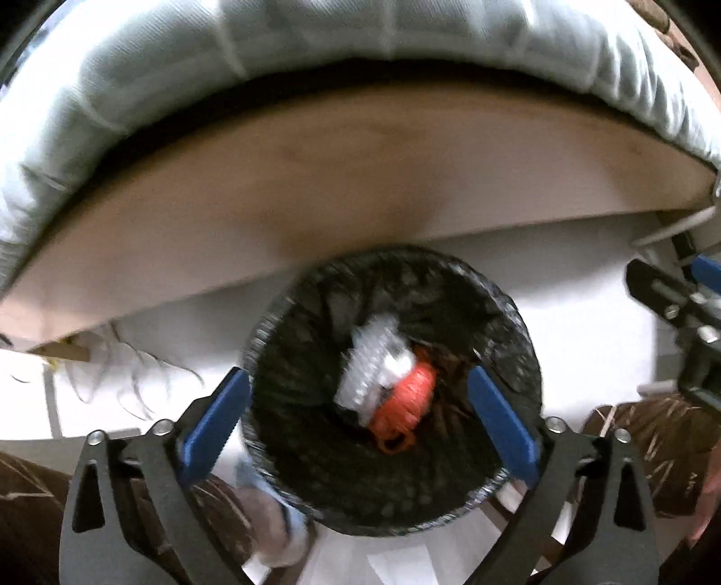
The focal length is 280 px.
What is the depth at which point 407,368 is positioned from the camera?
16.81 inches

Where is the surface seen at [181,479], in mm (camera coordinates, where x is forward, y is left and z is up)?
(48, 44, -46)

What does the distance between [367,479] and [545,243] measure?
0.569 meters

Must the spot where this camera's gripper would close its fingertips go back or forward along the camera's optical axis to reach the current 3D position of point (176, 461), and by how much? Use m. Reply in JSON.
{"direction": "back", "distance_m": 0.077}

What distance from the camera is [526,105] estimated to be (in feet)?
0.338

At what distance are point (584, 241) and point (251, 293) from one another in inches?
30.44

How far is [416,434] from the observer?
37.6 centimetres

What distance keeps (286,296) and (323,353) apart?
0.139 meters

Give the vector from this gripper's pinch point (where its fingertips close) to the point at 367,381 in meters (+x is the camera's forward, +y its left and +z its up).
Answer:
(0.292, -0.014, -0.100)

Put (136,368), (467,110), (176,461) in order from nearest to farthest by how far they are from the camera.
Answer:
(176,461)
(467,110)
(136,368)

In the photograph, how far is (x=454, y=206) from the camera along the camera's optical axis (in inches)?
8.13

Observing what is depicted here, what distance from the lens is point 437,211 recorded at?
209 mm

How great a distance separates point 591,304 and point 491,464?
0.500m

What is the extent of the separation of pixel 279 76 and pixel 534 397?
0.982ft

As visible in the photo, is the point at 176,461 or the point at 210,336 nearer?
the point at 176,461

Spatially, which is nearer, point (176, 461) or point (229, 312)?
point (176, 461)

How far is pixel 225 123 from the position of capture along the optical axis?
9.7 cm

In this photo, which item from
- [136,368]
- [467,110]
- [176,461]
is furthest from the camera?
[136,368]

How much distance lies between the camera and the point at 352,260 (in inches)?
9.94

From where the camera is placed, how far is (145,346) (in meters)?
0.505

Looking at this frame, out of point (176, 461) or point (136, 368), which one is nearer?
point (176, 461)

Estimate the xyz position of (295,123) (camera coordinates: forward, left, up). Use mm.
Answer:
(105, 28, 78)

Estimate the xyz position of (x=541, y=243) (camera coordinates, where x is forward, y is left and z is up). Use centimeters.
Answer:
(50.3, -40.1, 11.4)

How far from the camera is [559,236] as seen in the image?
19.88 inches

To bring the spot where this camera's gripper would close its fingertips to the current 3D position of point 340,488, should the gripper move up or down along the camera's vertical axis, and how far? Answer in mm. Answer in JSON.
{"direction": "down", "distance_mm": 170}

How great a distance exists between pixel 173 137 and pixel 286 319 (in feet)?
0.625

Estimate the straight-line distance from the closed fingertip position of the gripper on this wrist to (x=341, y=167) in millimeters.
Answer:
107
